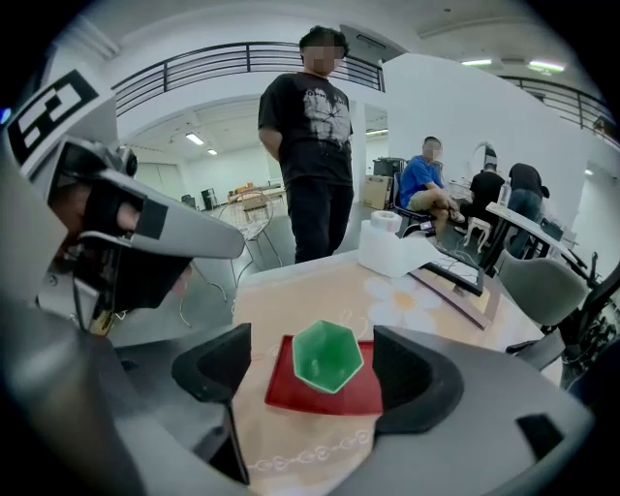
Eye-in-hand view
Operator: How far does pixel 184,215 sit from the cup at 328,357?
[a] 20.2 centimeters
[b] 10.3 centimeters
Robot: [a]
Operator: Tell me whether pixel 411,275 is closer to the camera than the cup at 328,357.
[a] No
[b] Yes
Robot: [a]
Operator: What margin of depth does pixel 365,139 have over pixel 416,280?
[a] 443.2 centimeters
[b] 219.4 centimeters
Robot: [b]
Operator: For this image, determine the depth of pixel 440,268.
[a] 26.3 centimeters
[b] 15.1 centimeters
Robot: [a]
